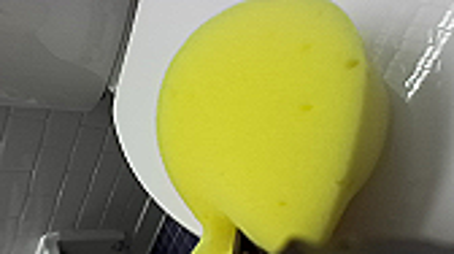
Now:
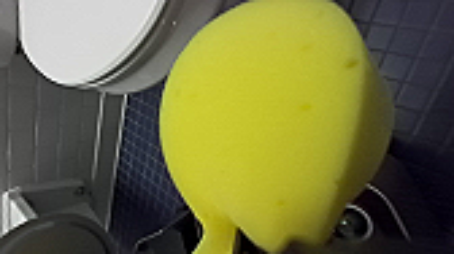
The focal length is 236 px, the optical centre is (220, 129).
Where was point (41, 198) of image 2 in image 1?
[76, 250]
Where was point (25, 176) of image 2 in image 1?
[67, 222]
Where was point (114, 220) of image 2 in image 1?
out of view
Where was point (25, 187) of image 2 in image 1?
[64, 235]
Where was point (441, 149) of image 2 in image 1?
out of view
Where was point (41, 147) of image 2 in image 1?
[94, 193]
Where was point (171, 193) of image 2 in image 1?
out of view
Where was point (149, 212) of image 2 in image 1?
out of view
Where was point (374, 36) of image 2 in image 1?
out of view
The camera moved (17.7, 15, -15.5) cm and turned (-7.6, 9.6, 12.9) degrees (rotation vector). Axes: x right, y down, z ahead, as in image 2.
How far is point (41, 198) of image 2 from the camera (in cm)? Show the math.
In image 1: (76, 250)
Lens distortion: small
Without the rotation = (76, 250) rotated by (7.6, -9.6, -12.9) degrees = (59, 258)
Parallax in y = 258 - 198 = 60 px
Pixels from centre = 258 - 129 = 129 px
Depth = (focal length · move down - pixels from centre · move ahead) / parallax = (236 · 15 - 129 · (-15.5)) / 60 = (3540 - (-1999.5)) / 60 = 5539.5 / 60 = 92.3 cm
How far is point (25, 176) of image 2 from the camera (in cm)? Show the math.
In image 1: (67, 222)
Lens distortion: small
Without the rotation = (67, 222) rotated by (7.6, -9.6, -12.9) degrees = (39, 234)
Parallax in y = 234 - 176 = 58 px
Pixels from centre = 234 - 129 = 105 px
Depth = (focal length · move down - pixels from centre · move ahead) / parallax = (236 · 15 - 105 · (-15.5)) / 58 = (3540 - (-1627.5)) / 58 = 5167.5 / 58 = 89.1 cm
